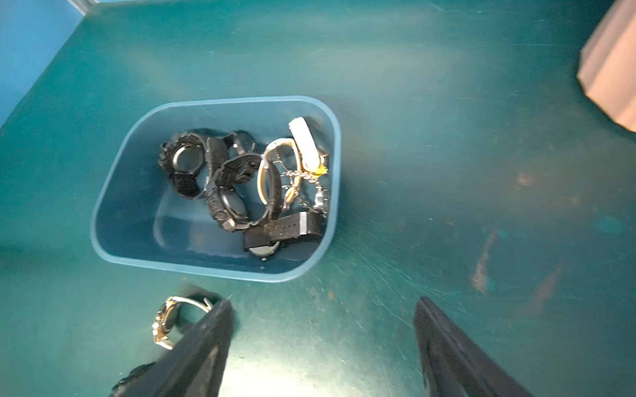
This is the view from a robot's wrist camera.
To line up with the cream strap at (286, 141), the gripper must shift left.
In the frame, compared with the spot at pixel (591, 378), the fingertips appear higher.
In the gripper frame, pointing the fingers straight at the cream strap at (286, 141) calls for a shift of 4 cm left and 2 cm up.
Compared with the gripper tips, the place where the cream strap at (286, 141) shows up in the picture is higher.
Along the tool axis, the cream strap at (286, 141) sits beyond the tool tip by 19 cm.
